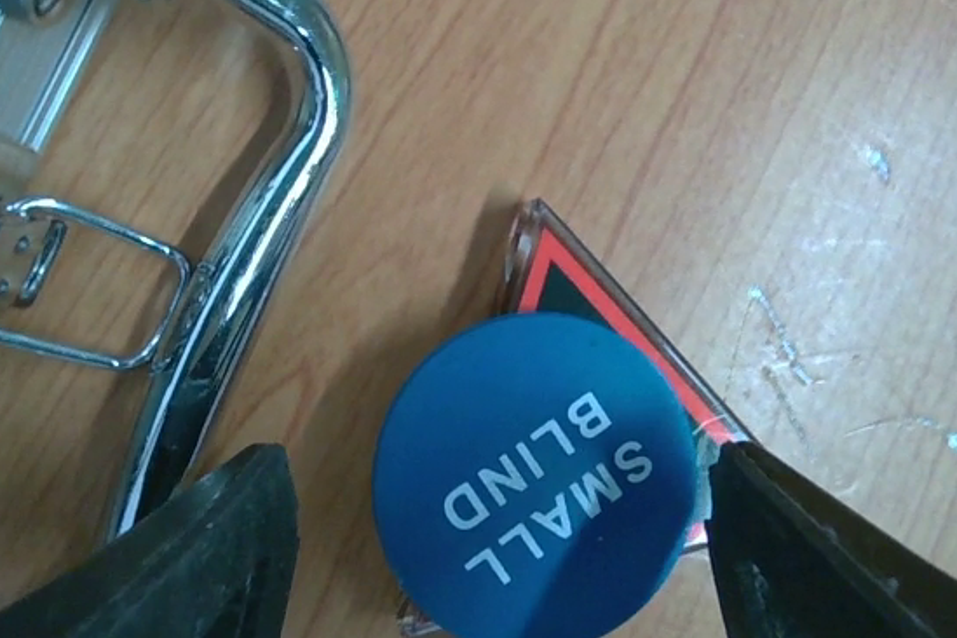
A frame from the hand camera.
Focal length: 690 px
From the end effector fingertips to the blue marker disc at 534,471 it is 0.5 cm.
